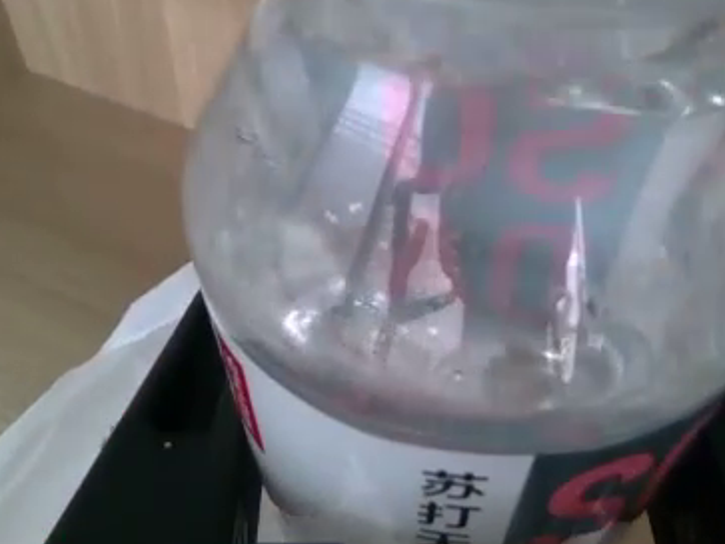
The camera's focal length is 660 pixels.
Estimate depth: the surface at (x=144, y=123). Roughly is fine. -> 56 centimetres from the camera.
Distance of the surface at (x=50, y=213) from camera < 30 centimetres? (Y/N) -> N
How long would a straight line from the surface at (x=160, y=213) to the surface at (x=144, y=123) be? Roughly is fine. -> About 12 centimetres, straight-line.
